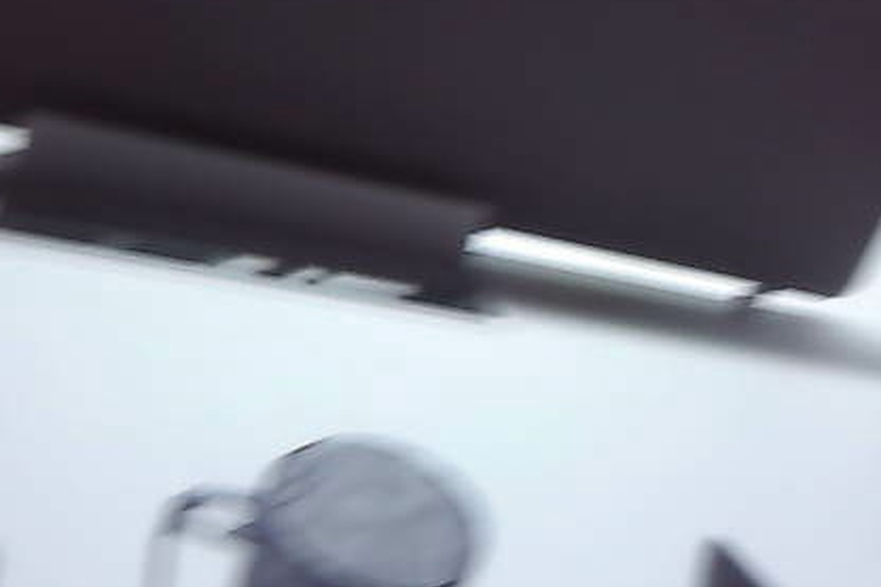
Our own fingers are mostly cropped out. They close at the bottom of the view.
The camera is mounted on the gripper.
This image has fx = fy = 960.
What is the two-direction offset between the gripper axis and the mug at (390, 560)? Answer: 0.1in to the left / 6.8in down
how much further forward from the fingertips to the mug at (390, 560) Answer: 5.8in
